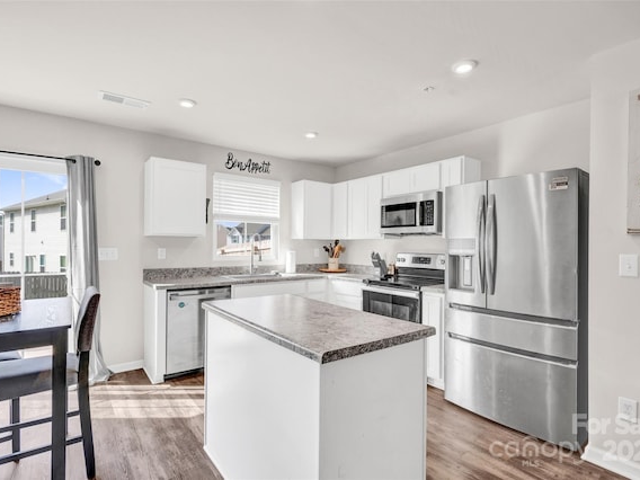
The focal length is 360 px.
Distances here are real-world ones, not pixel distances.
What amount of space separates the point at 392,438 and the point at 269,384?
558mm

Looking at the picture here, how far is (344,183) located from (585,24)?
308 centimetres

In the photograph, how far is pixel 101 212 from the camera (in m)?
3.58

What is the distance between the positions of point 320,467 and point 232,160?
12.3 feet

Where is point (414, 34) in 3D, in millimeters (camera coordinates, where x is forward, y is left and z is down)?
(1996, -522, -1139)

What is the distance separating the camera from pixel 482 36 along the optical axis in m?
2.00

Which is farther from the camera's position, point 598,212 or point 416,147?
point 416,147

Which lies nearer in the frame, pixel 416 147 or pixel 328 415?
pixel 328 415

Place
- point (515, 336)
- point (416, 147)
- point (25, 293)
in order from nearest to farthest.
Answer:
point (515, 336) < point (25, 293) < point (416, 147)

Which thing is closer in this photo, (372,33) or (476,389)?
(372,33)

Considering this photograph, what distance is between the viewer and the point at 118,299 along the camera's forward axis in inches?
144

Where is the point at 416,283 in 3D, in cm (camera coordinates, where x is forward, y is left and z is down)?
(374, -100, 45)

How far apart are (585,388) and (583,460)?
1.39 ft

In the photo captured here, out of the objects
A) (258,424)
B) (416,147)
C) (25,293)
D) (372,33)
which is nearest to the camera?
(258,424)

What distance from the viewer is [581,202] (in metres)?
2.38

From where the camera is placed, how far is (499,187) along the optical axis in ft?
8.57

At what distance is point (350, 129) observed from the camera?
3.64 meters

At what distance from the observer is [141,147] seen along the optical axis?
3794 mm

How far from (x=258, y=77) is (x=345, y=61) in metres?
0.63

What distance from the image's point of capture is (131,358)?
3.75 meters

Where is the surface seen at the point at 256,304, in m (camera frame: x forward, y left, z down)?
(2.13, 0.37, 0.38)

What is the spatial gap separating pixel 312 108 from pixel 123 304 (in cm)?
268

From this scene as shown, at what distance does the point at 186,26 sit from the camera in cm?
196
